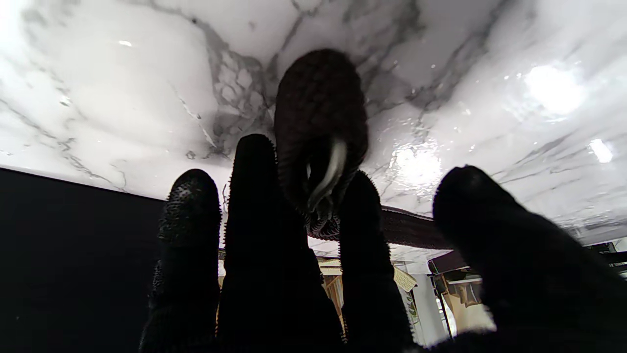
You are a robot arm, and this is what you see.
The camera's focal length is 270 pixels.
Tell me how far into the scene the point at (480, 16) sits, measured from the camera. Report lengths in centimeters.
about 8.2 cm
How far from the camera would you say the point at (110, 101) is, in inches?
about 3.8 in
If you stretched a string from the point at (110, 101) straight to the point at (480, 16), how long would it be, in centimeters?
about 12.8 cm
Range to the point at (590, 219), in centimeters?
about 38.1 cm
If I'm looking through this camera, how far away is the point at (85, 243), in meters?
about 0.144 m
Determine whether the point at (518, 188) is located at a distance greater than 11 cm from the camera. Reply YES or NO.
YES
